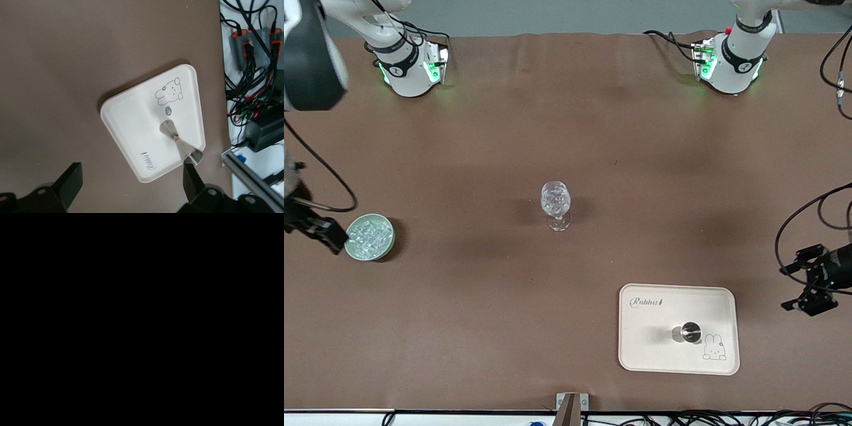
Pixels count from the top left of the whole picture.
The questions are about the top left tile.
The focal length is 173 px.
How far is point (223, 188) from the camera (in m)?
0.745
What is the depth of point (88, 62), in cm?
28.9
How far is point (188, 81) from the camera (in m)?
0.383
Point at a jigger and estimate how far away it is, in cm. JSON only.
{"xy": [179, 142], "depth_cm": 37.4}
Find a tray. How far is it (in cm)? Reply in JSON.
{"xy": [128, 119], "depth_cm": 37.7}
